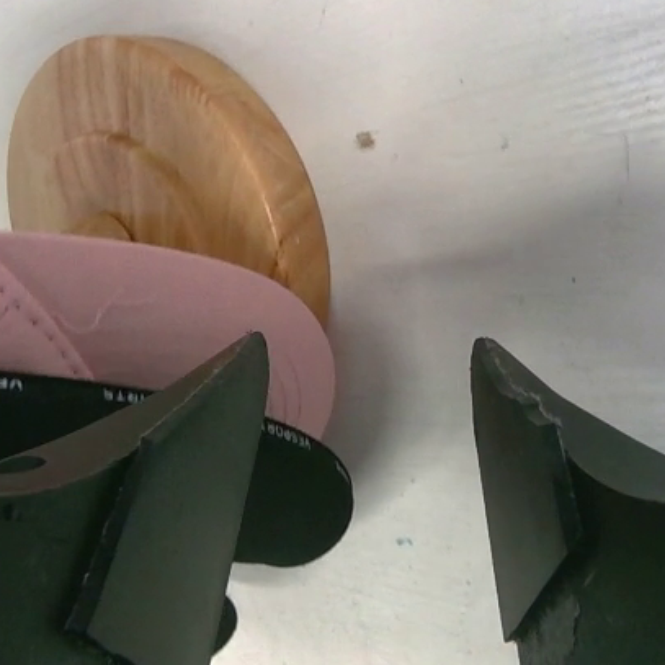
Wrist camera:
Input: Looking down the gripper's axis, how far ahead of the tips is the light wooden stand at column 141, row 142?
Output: Approximately 8.6 cm.
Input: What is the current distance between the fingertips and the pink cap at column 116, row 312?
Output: Approximately 6.1 cm.
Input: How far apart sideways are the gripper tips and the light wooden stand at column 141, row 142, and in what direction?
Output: Left 7.8 cm.
